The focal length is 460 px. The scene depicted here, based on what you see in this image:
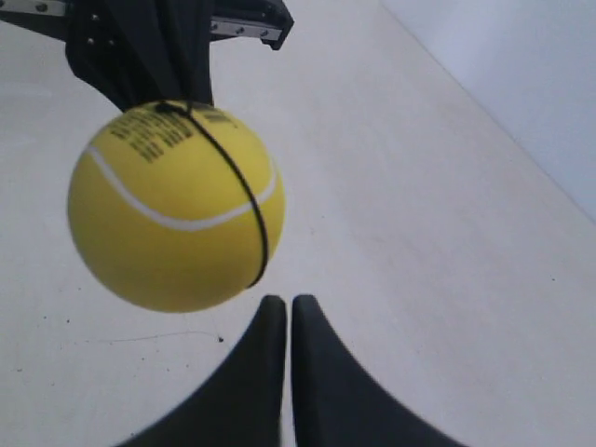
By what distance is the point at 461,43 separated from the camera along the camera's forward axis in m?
0.776

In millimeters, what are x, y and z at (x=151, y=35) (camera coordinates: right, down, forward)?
(-51, -59, 162)

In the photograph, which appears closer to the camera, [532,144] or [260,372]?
[260,372]

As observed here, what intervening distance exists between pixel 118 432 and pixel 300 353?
0.226 m

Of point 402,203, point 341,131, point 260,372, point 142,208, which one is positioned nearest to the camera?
point 260,372

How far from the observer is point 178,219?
0.113 m

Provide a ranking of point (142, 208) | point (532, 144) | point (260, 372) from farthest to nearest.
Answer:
point (532, 144)
point (142, 208)
point (260, 372)

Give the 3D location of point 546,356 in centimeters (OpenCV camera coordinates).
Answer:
(21.5, 13.1, 40.0)

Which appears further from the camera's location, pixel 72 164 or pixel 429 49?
pixel 429 49

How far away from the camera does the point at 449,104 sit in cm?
71.9

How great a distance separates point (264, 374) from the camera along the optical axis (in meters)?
0.079

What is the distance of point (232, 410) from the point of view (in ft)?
0.222

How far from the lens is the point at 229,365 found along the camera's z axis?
8.2 cm

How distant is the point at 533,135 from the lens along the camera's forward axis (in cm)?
65.5

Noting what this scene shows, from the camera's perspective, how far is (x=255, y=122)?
529 millimetres

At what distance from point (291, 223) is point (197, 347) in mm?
151

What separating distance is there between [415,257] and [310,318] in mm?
359

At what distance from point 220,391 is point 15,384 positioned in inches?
10.02

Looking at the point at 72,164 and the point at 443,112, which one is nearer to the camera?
the point at 72,164

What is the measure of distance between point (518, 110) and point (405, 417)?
2.310ft

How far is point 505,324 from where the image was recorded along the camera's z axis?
0.413 metres

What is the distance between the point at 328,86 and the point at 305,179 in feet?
0.730

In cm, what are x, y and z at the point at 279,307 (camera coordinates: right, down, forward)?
(-0.4, 2.4, 10.9)
